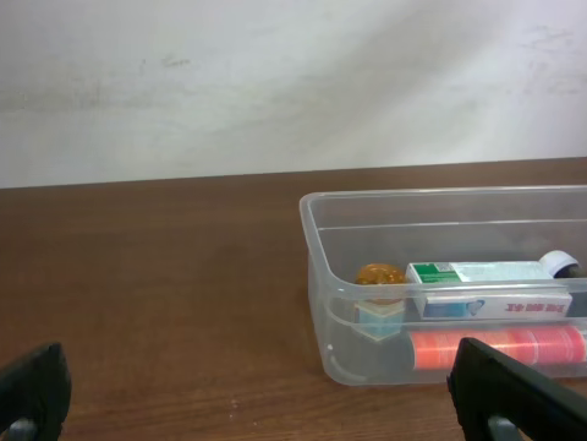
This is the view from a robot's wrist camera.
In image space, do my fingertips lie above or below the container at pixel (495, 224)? below
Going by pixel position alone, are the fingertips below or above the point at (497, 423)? above
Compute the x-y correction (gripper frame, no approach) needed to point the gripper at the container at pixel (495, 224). 21.5 cm to the right, then 9.3 cm down
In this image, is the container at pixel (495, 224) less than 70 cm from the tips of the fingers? yep
